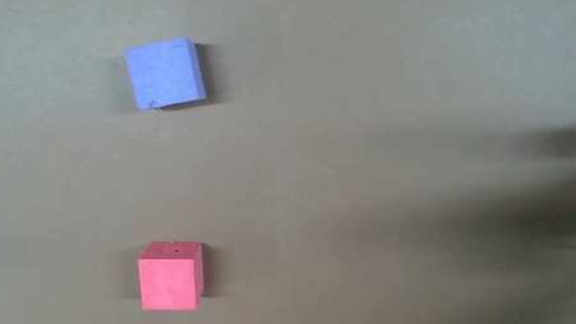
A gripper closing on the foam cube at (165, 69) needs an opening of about 2.6 in.
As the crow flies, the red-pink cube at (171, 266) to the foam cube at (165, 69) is 7.9 in.
